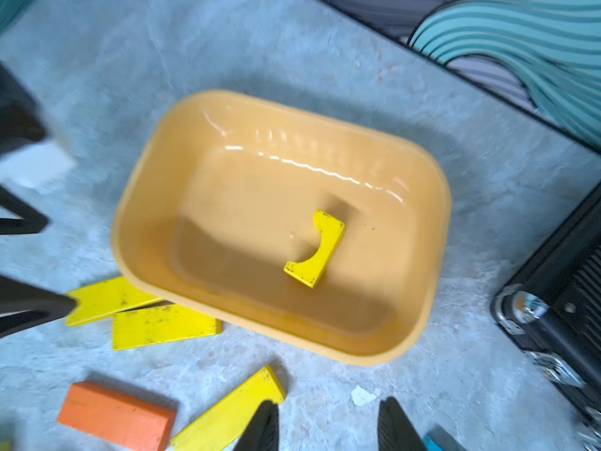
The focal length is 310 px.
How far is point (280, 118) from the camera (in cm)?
27.0
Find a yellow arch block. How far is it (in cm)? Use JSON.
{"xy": [305, 271], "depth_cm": 25.1}
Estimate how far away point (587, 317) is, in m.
0.21
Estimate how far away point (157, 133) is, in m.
0.26
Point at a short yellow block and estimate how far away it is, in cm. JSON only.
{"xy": [107, 297], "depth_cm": 26.5}
